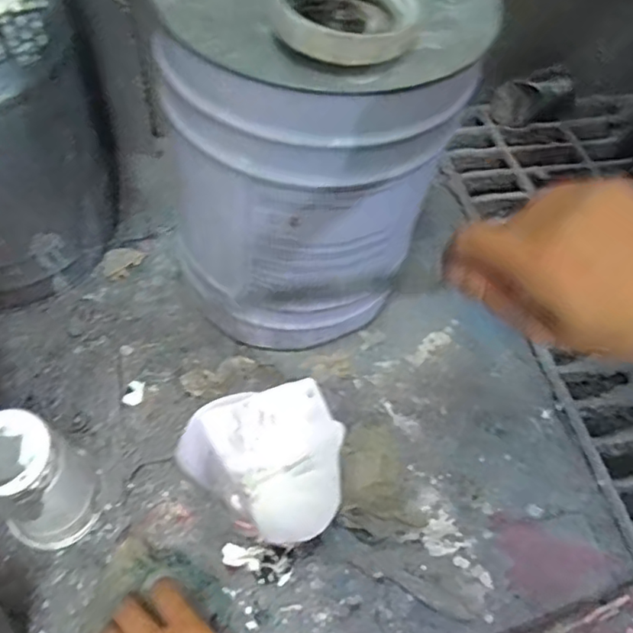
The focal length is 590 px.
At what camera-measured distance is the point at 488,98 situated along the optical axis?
2.896ft

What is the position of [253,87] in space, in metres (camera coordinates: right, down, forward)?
(-0.042, -0.152, 0.381)

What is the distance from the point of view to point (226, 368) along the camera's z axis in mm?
633

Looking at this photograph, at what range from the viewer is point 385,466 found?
59.0 centimetres

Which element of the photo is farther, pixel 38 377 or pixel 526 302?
pixel 38 377

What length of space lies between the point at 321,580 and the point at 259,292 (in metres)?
0.27

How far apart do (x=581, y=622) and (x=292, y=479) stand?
0.927ft

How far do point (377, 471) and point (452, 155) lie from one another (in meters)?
0.47

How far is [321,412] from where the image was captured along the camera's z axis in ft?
1.58

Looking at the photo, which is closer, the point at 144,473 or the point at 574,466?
the point at 144,473

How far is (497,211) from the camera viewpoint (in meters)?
0.82

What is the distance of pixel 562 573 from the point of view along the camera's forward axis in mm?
570

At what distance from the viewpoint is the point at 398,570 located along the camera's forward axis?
54.2 centimetres

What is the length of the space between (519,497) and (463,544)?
0.08 meters

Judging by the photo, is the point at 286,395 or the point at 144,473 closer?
the point at 286,395

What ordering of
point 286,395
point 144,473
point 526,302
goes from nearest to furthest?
1. point 526,302
2. point 286,395
3. point 144,473

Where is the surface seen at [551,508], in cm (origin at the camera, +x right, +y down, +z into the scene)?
(22.3, 18.4, 60.0)

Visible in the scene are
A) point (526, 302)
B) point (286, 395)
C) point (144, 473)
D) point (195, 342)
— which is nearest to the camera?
point (526, 302)

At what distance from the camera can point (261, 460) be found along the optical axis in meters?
0.50

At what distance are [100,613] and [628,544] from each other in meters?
0.48

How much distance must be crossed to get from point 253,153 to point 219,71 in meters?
0.07

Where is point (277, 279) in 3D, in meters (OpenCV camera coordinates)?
(-0.037, -0.034, 0.541)

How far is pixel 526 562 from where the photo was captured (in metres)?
0.57
